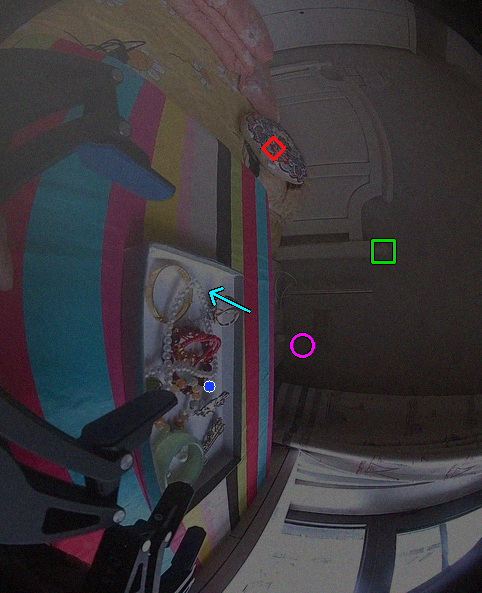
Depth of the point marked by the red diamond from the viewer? around 0.714 meters
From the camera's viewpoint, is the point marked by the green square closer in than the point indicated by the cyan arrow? no
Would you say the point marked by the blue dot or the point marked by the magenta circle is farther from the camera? the point marked by the magenta circle
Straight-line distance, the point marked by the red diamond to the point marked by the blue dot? around 0.808 meters
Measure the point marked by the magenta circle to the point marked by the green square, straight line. around 0.638 meters
